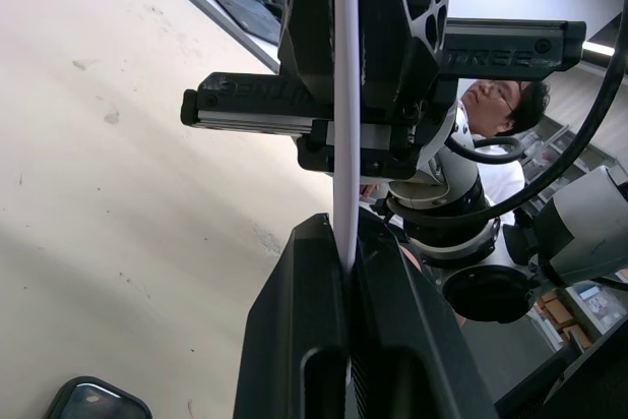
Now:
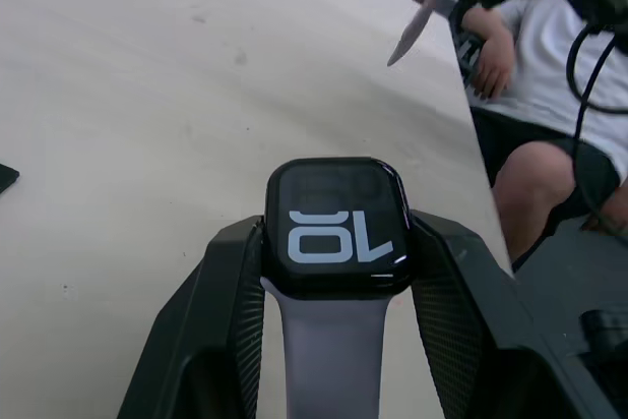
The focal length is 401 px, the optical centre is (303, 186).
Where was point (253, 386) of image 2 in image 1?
on the gripper
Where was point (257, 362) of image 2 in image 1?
on the gripper
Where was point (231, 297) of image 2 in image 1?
on the gripper
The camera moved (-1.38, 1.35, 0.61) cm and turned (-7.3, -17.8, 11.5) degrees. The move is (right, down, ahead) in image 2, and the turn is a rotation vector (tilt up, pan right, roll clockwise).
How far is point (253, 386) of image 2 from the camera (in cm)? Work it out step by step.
Match in image 1: it moves with the camera, so can't triangulate
Depth by eye ≈ 7.2 cm
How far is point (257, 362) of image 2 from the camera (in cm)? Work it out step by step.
Match in image 1: it moves with the camera, so can't triangulate
Depth by eye ≈ 7.8 cm
